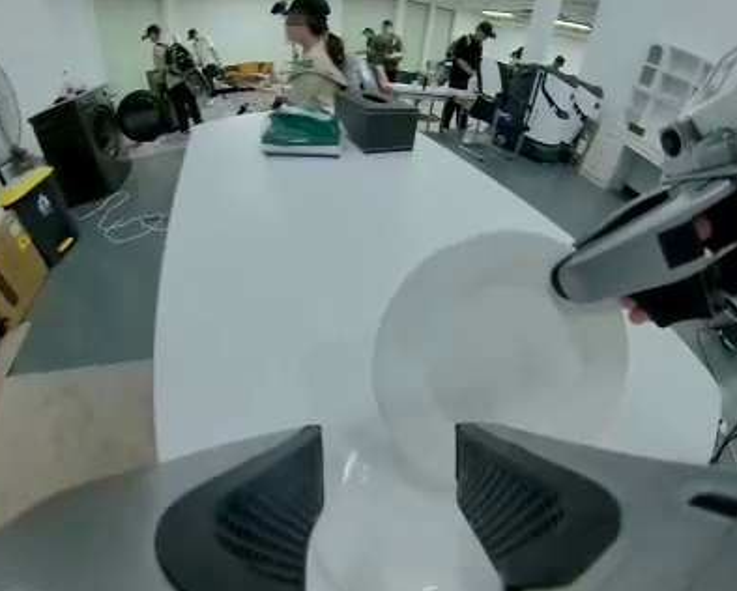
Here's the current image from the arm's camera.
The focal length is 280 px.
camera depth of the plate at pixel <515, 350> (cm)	14
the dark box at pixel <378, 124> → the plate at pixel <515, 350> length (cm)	53
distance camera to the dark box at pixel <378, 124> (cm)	51
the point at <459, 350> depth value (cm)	14
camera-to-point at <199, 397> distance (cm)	20
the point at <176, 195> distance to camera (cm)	41
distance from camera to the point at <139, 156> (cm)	235
